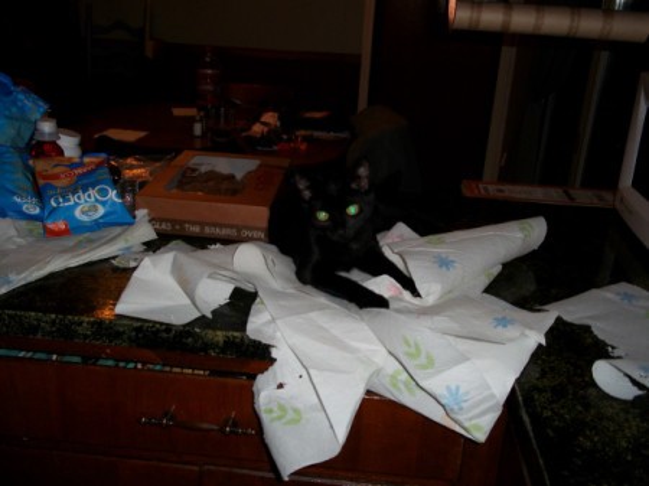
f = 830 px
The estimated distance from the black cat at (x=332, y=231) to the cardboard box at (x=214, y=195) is 0.157 m.
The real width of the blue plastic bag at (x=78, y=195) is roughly 0.138 m.
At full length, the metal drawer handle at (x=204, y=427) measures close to 0.122 m.
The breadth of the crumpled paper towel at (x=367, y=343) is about 0.227 m.
